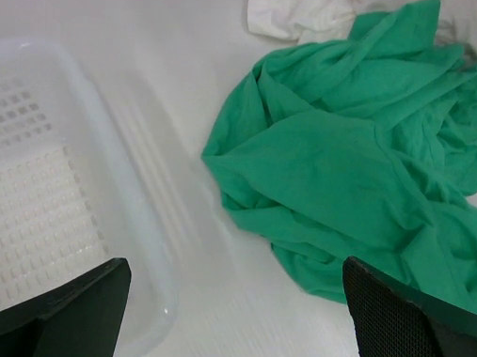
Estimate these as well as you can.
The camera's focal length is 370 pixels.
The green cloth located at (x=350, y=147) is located 222 millimeters from the end effector's fingertips.
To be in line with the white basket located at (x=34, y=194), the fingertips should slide 194 millimeters left.
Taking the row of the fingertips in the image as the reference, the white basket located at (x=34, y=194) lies above it.
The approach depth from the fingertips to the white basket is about 165 millimeters.
